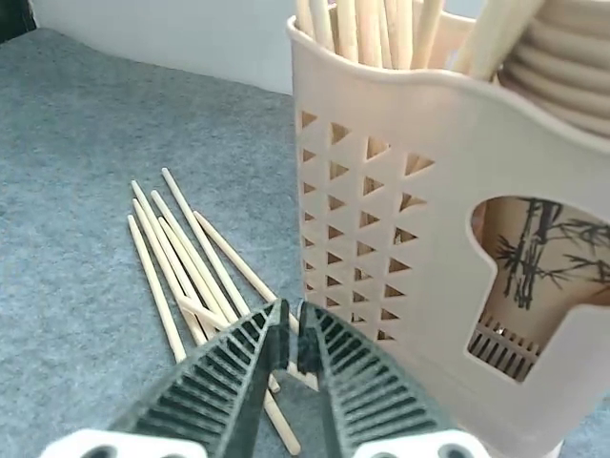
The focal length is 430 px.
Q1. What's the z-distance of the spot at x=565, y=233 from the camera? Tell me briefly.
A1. The depth is 11.9 cm.

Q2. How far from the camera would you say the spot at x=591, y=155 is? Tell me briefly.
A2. It's about 10.0 cm away.

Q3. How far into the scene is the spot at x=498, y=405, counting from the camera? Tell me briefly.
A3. Looks like 17.1 cm.

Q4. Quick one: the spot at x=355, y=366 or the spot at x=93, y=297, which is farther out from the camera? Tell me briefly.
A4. Looks like the spot at x=93, y=297.

